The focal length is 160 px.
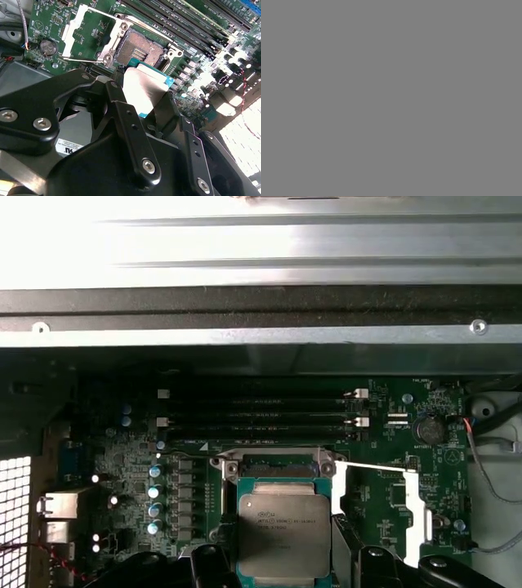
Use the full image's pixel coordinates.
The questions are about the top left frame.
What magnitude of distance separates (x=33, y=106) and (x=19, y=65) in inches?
8.01

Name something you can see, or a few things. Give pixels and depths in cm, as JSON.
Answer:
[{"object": "cpu cover", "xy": [87, 29], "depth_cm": 20.6}, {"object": "thin locking lever", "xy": [81, 60], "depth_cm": 21.0}]

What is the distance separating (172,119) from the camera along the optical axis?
5.03 inches

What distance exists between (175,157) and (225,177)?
3.5 centimetres

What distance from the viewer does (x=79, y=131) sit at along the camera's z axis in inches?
7.69

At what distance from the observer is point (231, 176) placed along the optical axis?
89mm

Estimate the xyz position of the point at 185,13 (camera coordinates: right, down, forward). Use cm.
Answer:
(6.6, -9.9, 19.0)

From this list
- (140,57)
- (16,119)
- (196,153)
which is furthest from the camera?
(140,57)

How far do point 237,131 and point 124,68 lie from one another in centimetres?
19.1

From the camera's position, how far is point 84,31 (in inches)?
8.16

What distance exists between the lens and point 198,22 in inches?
7.69

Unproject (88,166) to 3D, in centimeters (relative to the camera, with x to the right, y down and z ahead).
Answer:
(-1.5, 2.6, 5.9)

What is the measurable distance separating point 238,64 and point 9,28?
1.051ft

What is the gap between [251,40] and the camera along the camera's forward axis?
0.208 m

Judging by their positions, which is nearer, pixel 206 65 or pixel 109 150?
pixel 109 150

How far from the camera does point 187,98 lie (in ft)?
0.860

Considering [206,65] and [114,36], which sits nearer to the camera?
[114,36]

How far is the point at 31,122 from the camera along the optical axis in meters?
0.061
